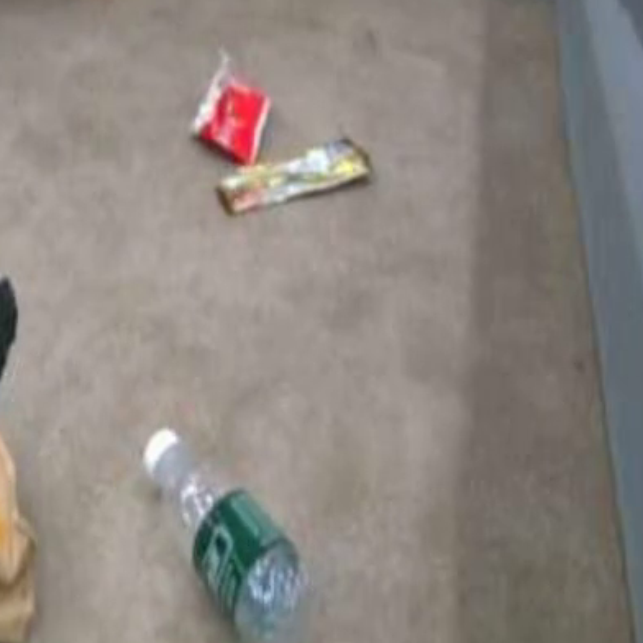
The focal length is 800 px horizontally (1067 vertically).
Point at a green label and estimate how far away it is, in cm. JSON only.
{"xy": [238, 533], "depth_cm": 58.6}
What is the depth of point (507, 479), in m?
0.74
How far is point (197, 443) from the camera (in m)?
0.74
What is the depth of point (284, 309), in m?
0.88
